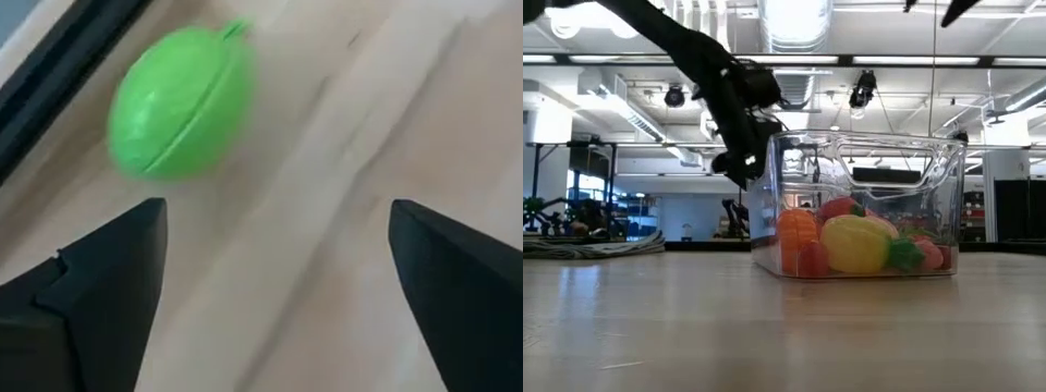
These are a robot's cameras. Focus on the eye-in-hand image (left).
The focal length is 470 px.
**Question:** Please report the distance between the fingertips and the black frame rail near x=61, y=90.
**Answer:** About 13.6cm.

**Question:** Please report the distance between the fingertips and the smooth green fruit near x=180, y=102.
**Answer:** About 7.8cm.

